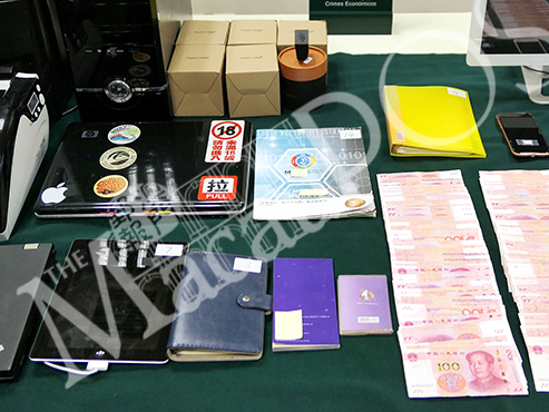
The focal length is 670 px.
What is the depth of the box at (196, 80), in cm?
139.6
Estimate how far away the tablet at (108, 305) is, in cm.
99.1
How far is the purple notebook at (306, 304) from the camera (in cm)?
98.2
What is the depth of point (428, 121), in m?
1.37
